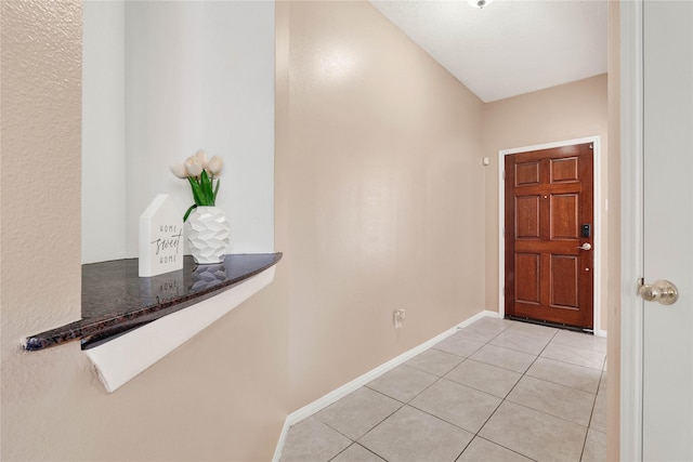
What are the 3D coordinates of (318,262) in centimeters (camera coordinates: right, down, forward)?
(-17, 20, 190)

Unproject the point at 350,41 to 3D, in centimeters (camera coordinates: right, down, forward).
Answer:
(3, -130, 209)

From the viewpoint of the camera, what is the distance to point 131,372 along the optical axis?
0.53m

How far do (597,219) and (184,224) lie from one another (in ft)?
12.8

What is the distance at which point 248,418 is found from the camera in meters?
1.18

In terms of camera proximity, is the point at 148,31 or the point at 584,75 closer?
the point at 148,31

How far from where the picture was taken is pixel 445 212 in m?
3.22

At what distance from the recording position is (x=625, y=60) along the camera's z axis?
0.99 m

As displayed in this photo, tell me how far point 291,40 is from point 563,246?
3.52m

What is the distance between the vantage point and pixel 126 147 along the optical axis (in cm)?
114

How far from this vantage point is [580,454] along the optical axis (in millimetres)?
1560

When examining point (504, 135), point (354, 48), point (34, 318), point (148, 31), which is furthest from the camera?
point (504, 135)

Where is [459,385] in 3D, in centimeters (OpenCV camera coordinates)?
(83, 113, 222)

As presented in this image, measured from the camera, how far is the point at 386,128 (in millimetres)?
2426

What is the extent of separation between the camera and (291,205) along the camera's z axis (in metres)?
1.73

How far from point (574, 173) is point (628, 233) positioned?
2.96 m

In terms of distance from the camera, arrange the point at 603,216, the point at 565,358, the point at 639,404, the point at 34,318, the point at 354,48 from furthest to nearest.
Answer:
the point at 603,216, the point at 565,358, the point at 354,48, the point at 639,404, the point at 34,318

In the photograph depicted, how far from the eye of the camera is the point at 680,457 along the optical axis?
879 mm

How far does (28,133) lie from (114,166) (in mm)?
886

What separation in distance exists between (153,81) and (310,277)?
3.98ft

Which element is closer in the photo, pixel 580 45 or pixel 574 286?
pixel 580 45

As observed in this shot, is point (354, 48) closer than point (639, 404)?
No

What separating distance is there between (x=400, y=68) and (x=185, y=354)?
8.54ft
